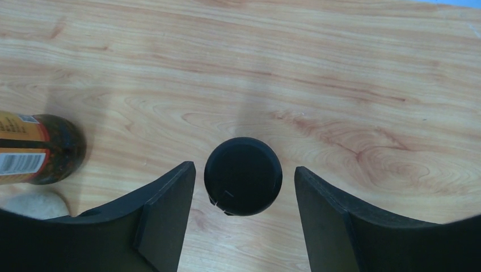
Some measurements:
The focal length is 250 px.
**How far would my fingertips travel in a straight line to get to the black-capped shaker at (243, 184)?**
Close to 1.0 in.

